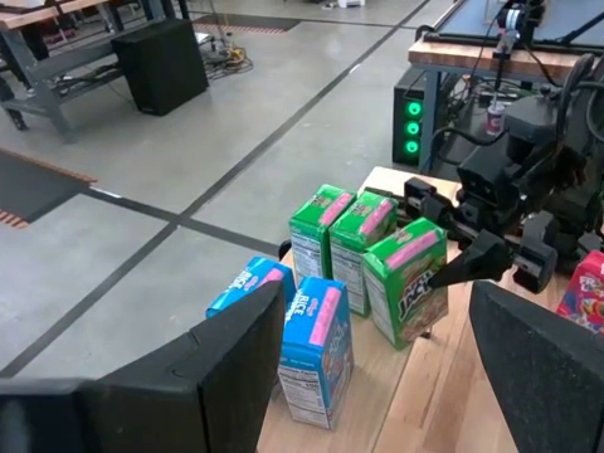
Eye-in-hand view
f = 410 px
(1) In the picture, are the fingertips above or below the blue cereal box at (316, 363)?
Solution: above
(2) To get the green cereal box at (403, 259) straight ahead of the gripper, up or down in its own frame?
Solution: down
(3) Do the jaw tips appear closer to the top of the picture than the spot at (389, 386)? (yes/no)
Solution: yes
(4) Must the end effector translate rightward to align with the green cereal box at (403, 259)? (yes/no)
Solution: yes
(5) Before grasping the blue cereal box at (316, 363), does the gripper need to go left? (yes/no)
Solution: yes
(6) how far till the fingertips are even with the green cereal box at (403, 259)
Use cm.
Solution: approx. 23.8 centimetres
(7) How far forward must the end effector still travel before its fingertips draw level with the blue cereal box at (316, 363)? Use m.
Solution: approx. 0.151 metres
